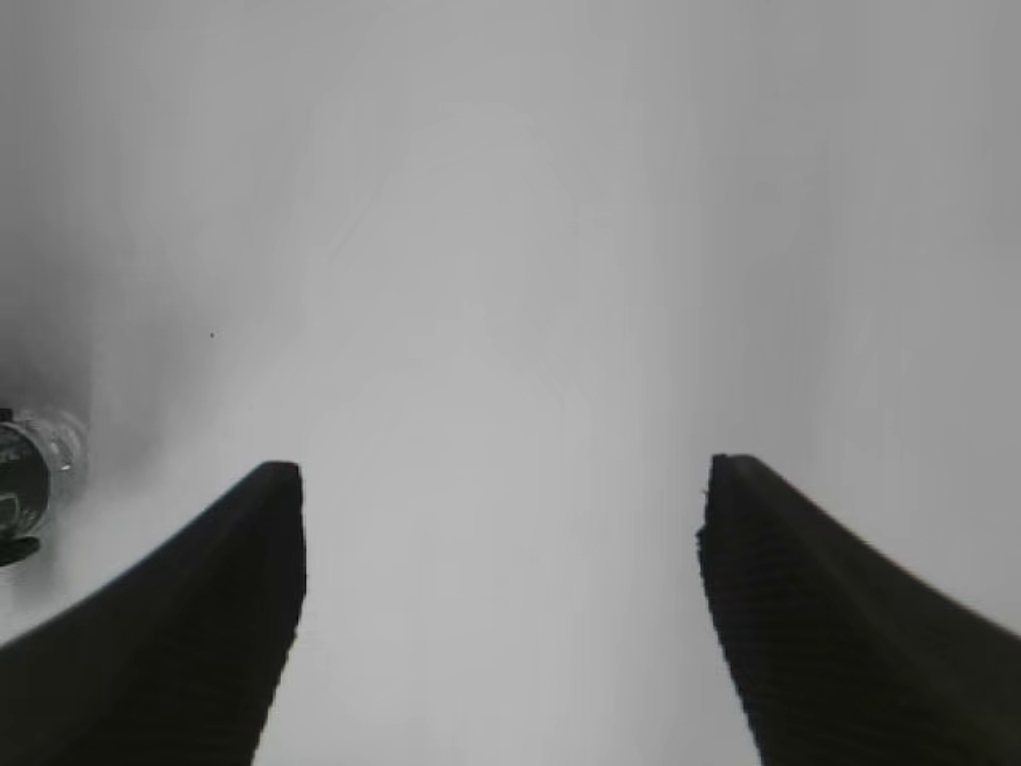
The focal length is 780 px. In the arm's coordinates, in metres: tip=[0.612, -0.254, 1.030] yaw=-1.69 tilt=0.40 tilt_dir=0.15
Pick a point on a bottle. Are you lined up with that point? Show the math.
Bottle: at (29, 469)
Spot straight below the gripper: (555, 384)
Offset right in the picture ~ -0.238 m
Offset up in the picture ~ -0.036 m
Picture right, in the arm's axes = (cos(yaw), sin(yaw)) = (cos(-1.69), sin(-1.69)) = (-0.119, -0.993)
Picture up, in the arm's axes = (-sin(yaw), cos(yaw)) = (0.993, -0.119)
Move = offset right * picture right + offset up * picture up = -0.238 * (-0.119, -0.993) + (-0.036) * (0.993, -0.119) = (-0.007, 0.241) m
New position = tip + move = (0.612, -0.254) + (-0.007, 0.241) = (0.605, -0.013) m
Distance to move = sqrt((-0.007)**2 + 0.241**2) = 0.241 m
Lined up (within 0.02 m)? 0.241 >= 0.02, so no
